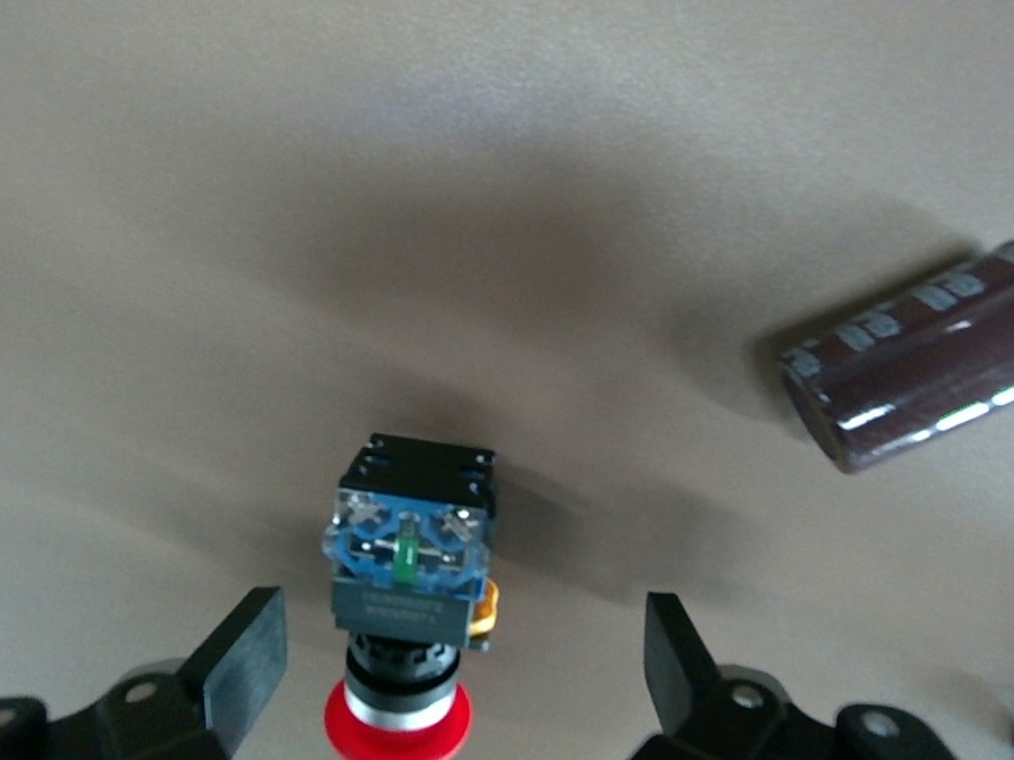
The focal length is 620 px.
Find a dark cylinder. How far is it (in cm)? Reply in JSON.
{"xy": [921, 364], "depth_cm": 11.8}
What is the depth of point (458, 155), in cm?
13.2
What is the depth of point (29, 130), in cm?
13.5
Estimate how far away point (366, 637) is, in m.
0.15
